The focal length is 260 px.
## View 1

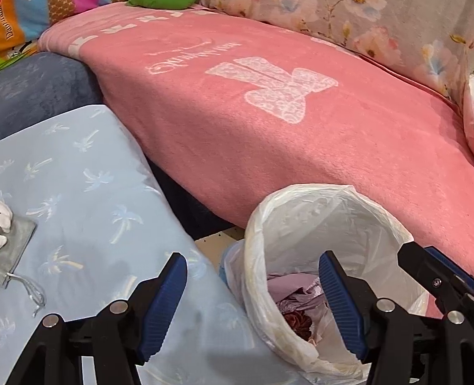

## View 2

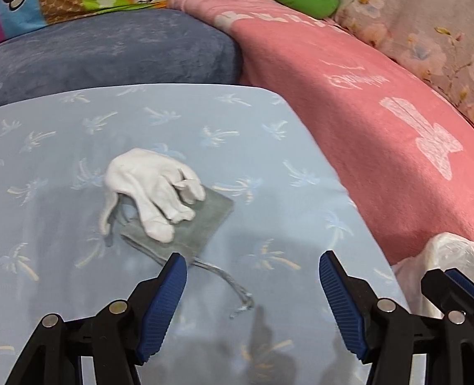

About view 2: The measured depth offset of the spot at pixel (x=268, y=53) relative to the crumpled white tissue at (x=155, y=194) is 12.2 in.
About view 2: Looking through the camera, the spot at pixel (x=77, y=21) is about 21.4 in away.
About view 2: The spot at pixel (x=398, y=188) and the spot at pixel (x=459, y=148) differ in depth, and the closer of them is the spot at pixel (x=398, y=188).
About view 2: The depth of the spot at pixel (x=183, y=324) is 7.3 in.
